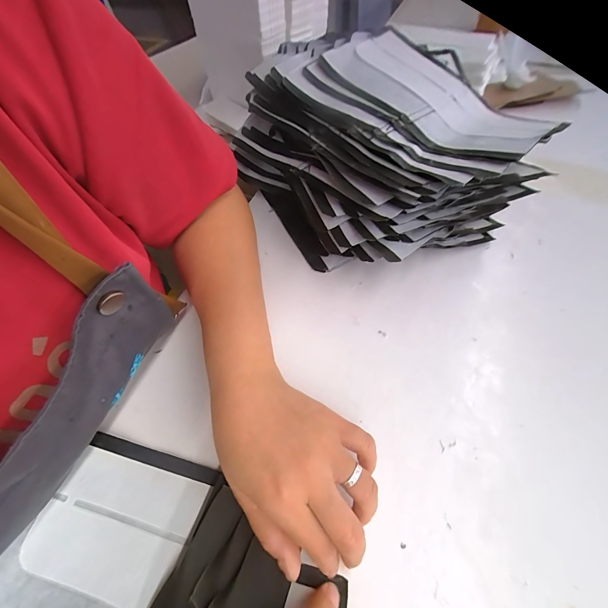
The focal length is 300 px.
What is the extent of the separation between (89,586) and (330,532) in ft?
0.499

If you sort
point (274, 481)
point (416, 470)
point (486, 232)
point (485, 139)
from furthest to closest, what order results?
point (486, 232) → point (485, 139) → point (416, 470) → point (274, 481)

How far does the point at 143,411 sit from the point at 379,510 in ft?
0.641

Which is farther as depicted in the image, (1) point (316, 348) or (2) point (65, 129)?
(1) point (316, 348)

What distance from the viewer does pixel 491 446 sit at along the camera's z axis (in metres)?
0.218

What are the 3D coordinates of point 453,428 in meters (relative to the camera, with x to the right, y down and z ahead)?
(0.113, 0.095, 0.225)

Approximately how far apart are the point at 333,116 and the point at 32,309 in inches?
10.85

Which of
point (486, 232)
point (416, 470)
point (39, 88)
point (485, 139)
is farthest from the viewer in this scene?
point (486, 232)

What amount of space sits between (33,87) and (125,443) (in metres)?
0.224

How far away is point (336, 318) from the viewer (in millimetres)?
287

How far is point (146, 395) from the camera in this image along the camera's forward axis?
9.90 inches

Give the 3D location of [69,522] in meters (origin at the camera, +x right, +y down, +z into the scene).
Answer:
(-0.155, 0.144, 0.195)

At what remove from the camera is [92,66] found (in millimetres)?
135

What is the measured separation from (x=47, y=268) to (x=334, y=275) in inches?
8.97

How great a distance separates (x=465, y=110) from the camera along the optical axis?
0.290 meters

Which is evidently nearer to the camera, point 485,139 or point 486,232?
point 485,139

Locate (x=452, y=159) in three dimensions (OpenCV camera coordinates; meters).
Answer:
(0.123, -0.120, 0.247)

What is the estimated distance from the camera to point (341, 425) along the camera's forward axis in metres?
0.195

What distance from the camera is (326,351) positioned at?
27.6 cm

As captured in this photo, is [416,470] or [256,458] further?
[416,470]

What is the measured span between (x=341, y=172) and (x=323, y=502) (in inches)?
10.01

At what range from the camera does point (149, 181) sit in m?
0.192

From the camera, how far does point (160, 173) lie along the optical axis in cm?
19.7
